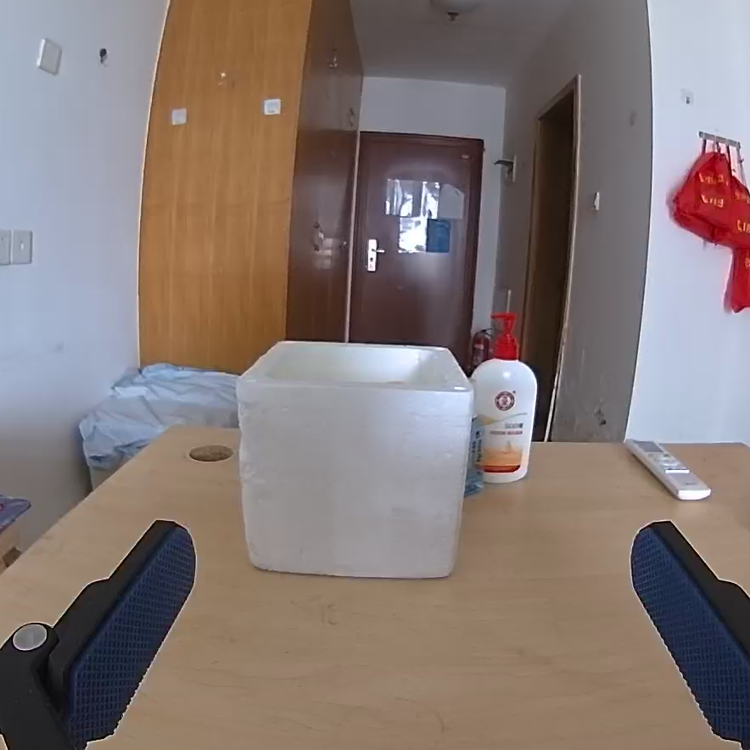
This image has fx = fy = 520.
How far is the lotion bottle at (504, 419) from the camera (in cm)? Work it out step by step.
Real span ≈ 19.7 cm
Edge pixels: (504, 313), (504, 482)
Span in pixels = 482 − 313 = 169 px
Distance = focal length × real span / span in pixels = 520 × 19.7 / 169 = 60.6 cm
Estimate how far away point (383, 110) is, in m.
3.993
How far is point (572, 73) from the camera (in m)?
2.385
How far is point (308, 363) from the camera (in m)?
0.521
